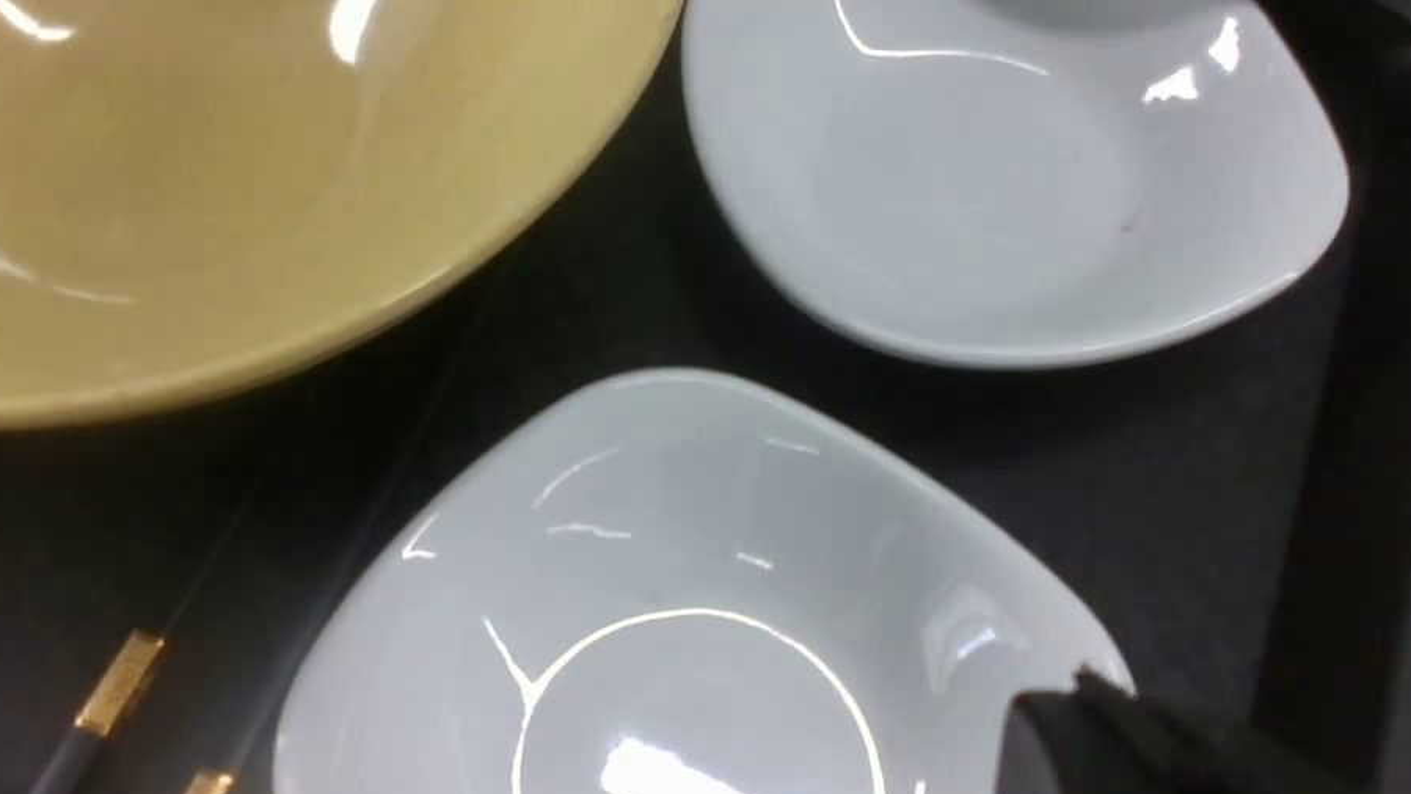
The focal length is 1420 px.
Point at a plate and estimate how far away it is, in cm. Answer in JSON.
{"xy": [677, 655], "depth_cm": 26.3}
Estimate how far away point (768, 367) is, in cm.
29.8
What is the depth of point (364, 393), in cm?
29.8
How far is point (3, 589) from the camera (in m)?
0.279
